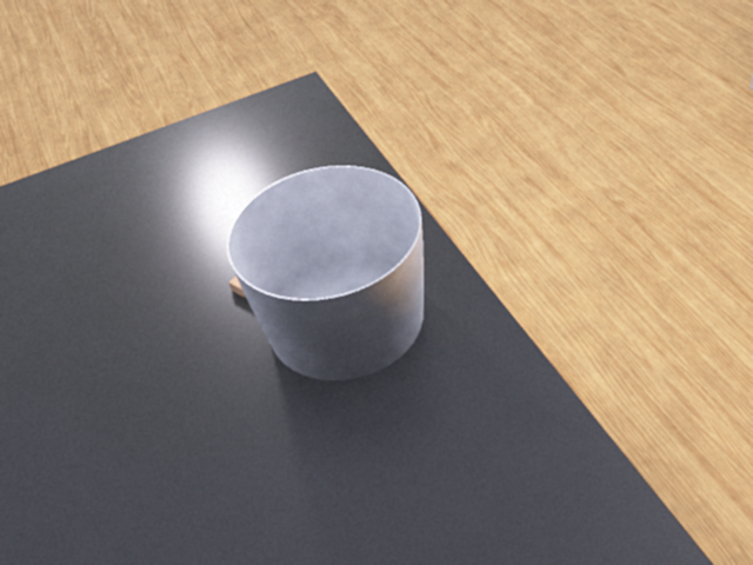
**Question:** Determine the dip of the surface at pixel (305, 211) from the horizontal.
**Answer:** 85°

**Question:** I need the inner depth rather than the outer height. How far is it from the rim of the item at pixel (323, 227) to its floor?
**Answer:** 0.12 m

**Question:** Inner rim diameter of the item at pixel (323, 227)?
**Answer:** 0.18 m

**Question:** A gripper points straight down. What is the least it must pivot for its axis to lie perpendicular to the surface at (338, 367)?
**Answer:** 84°

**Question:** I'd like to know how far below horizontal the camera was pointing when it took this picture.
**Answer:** 45°

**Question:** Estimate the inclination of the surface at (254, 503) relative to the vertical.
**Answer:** 90°

